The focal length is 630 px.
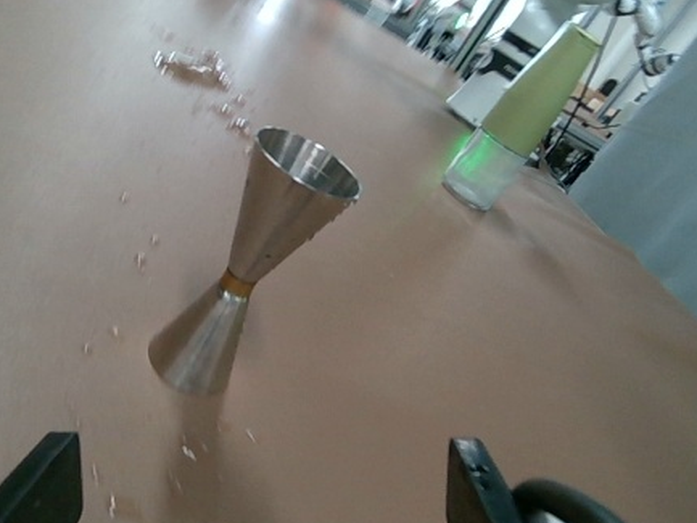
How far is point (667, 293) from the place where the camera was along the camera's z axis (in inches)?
38.47

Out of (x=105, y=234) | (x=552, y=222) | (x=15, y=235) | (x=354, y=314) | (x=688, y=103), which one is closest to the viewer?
(x=15, y=235)

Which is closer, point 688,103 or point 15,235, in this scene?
point 15,235

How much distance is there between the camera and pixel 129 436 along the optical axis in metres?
0.245

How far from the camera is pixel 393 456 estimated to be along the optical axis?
12.83 inches

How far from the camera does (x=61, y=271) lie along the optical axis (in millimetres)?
295

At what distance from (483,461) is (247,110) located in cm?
54.0

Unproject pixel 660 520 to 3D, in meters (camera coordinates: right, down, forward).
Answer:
(0.202, 0.168, 0.427)

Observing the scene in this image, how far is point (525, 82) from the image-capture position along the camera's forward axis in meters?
0.732

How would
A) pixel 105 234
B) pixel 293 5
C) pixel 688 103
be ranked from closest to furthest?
pixel 105 234 < pixel 293 5 < pixel 688 103

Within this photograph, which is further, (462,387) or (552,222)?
(552,222)

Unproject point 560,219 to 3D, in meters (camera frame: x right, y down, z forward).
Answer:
(0.331, -0.067, 0.998)

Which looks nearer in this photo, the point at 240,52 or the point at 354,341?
the point at 354,341

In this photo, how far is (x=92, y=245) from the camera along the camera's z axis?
322 millimetres

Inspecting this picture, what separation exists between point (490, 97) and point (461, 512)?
1170mm

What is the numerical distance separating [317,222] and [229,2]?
865 mm

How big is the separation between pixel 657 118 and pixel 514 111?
4.877ft

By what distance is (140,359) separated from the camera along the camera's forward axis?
0.916ft

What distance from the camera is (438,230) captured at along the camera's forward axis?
2.113 ft

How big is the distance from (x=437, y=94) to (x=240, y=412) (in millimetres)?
1165

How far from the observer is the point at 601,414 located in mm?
505

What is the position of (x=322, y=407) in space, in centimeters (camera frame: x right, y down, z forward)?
(-1.4, 7.5, 32.4)

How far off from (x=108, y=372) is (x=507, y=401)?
0.281m
